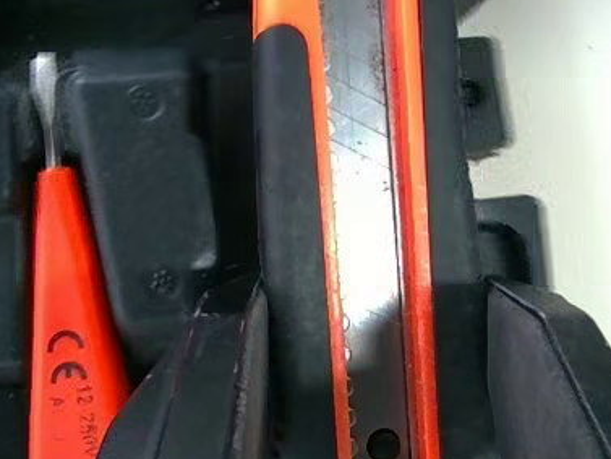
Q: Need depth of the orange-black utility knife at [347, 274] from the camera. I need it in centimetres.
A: 10.0 cm
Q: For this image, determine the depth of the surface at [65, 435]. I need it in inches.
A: 3.5 in
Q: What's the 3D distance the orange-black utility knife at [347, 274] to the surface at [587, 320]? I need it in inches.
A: 1.4 in
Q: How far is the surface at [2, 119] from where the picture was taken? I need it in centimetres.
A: 10.0 cm
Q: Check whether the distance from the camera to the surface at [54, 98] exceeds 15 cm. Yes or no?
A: no
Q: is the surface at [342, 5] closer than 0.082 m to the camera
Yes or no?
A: no
